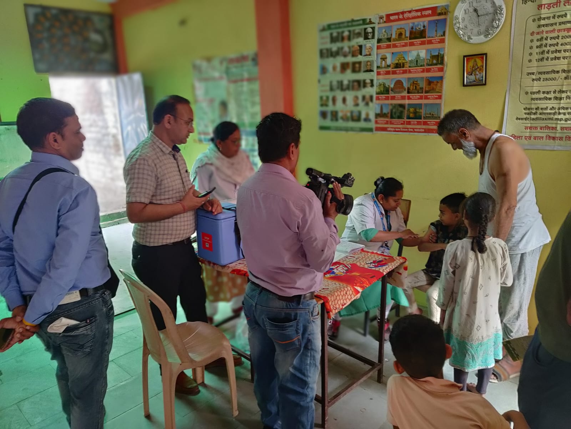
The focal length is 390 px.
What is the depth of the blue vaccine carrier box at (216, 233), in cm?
207.4
